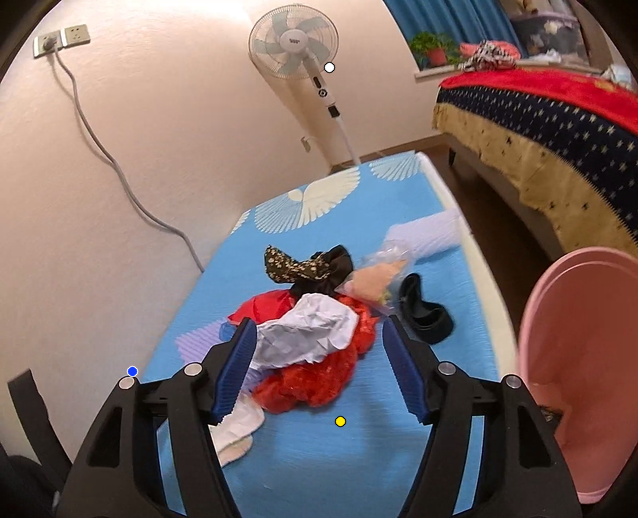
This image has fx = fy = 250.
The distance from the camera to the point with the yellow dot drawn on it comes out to 15.6 centimeters.
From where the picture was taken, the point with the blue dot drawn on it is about 28.1 centimeters away.
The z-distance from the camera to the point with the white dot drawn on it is 109.8 centimeters.
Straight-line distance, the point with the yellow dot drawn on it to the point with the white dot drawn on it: 156.6 centimeters.
